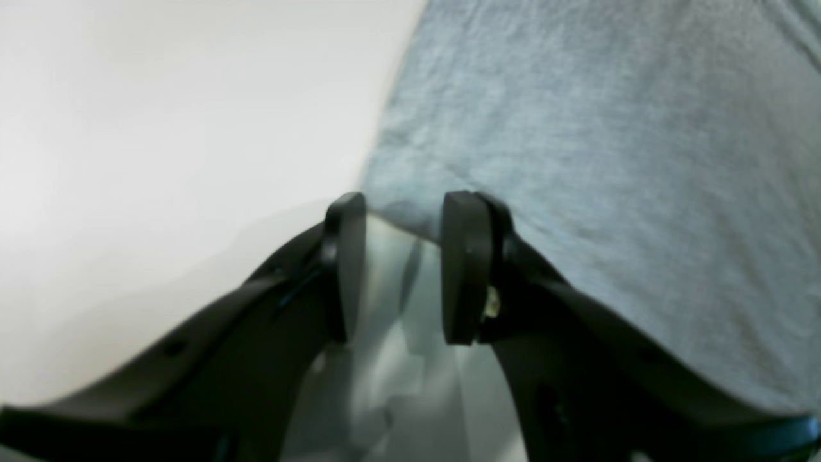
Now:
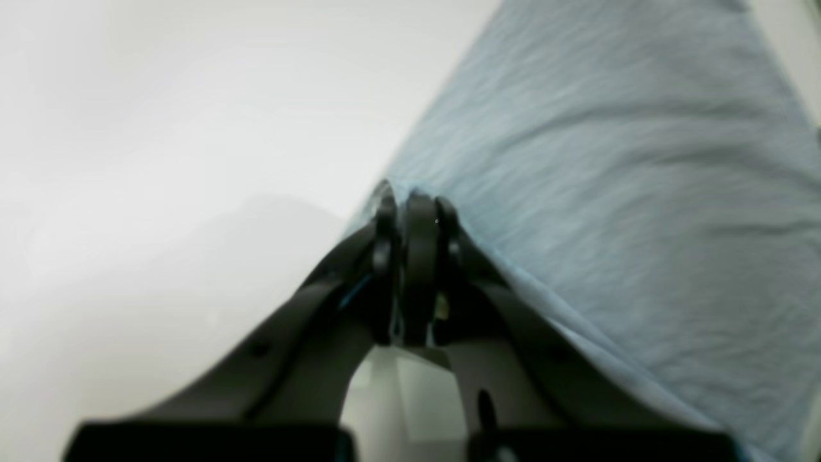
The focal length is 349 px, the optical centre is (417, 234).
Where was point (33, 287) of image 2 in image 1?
out of view
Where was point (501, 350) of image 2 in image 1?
on the gripper
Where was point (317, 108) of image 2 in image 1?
out of view
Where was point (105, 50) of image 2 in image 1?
out of view
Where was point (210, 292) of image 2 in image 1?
[264, 19]
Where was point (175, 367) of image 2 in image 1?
[222, 128]
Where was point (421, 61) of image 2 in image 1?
out of view
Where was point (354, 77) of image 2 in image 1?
out of view
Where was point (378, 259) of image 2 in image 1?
on the gripper
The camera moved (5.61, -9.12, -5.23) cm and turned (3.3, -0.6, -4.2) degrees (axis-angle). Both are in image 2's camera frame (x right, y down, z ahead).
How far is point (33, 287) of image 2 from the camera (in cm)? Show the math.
In image 1: out of view, so can't triangulate
Depth by eye: about 13.9 cm
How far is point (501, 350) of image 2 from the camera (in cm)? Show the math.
In image 1: it moves with the camera, so can't triangulate
Depth by eye: about 7.0 cm
